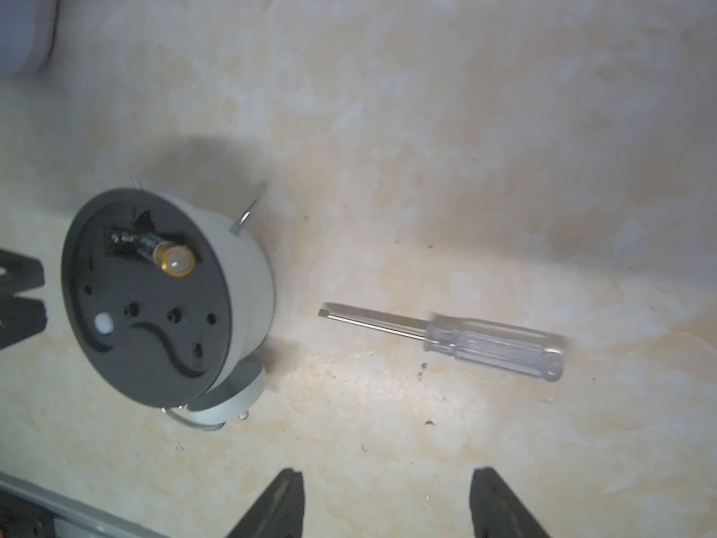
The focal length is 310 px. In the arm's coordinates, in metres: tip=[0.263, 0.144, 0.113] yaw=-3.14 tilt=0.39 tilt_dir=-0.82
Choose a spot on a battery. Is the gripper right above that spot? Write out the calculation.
Battery: pixel (162, 247)
Spot straight below the gripper: (432, 349)
Error right in the image ≈ -0.130 m
Error up in the image ≈ 0.057 m
Image right, in the arm's axes = (cos(yaw), sin(yaw)) = (cos(-3.14), sin(-3.14)) = (-1.000, -0.002)
Image up, in the arm's axes = (-sin(yaw), cos(yaw)) = (0.002, -1.000)
Move = error right × image right + error up × image up = -0.130 × (-1.000, -0.002) + 0.057 × (0.002, -1.000) = (0.130, -0.057) m
New position = tip + move = (0.263, 0.144) + (0.130, -0.057) = (0.393, 0.087) m
Length of the move = √(0.130² + (-0.057)²) = 0.142 m
Lined up (within 0.02 m)? 0.142 ≥ 0.02, so no
